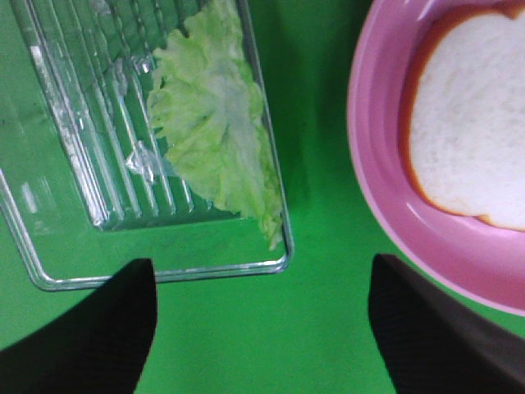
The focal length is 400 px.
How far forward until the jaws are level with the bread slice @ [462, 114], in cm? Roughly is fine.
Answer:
~7 centimetres
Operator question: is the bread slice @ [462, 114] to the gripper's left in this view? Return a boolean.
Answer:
false
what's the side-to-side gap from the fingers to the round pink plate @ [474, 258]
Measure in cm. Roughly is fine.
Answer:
right: 11 centimetres
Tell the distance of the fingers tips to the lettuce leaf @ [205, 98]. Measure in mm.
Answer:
~111 millimetres
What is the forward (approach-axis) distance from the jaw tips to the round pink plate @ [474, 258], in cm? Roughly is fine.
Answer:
~8 centimetres
